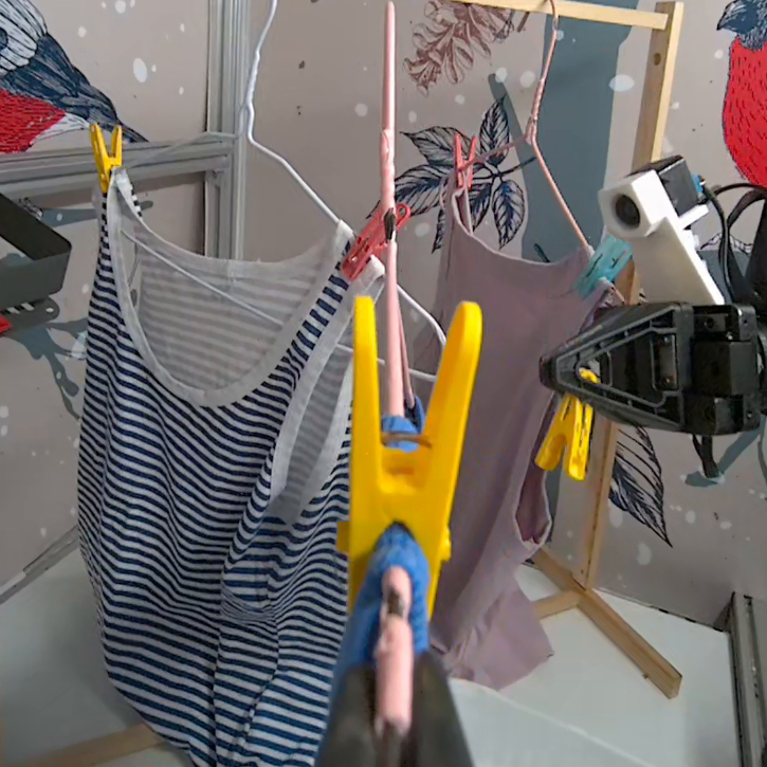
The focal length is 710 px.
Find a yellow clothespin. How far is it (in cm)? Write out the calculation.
Pixel: (403, 484)
Endpoints: (351, 448), (459, 456)
Size in the image = √((459 − 351)² + (456 − 448)²) = 108 px
Actual size ≈ 1.7 cm
Depth = focal length × actual size ÷ size in the image = 710 × 1.7 ÷ 108 = 11.2 cm
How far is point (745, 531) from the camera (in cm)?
83.9
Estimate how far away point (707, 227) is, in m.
0.42
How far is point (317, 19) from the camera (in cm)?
90.1
